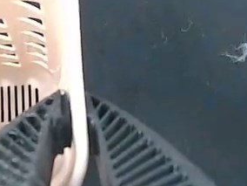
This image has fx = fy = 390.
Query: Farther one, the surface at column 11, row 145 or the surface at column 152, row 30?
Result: the surface at column 152, row 30
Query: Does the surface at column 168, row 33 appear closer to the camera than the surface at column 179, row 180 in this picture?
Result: no
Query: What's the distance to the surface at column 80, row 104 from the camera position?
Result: 12.2 cm
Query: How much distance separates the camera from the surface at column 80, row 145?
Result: 12.0 cm
